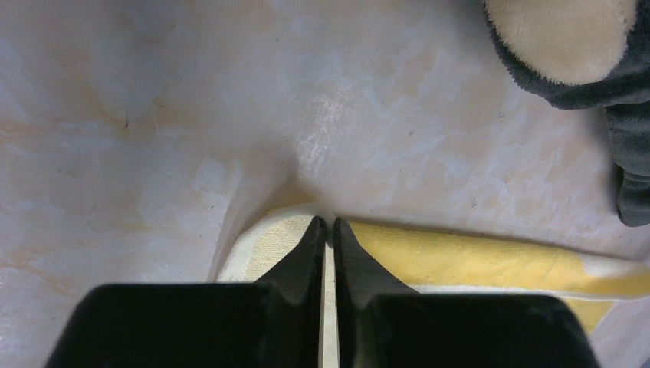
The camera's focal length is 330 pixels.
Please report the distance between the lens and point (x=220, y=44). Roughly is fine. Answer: Roughly 13 cm from the viewpoint.
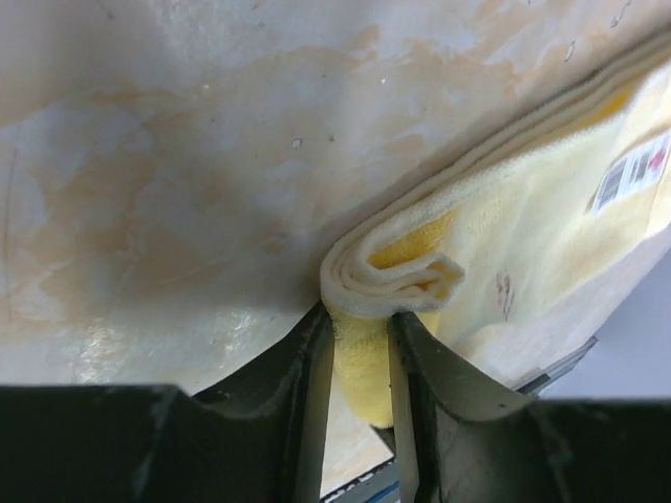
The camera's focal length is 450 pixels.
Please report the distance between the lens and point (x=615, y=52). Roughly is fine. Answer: Roughly 16 cm from the viewpoint.
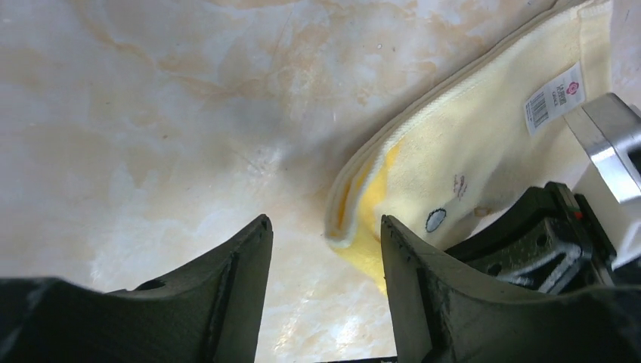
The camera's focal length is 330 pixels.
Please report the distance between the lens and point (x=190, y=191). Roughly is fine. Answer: Roughly 16 cm from the viewpoint.
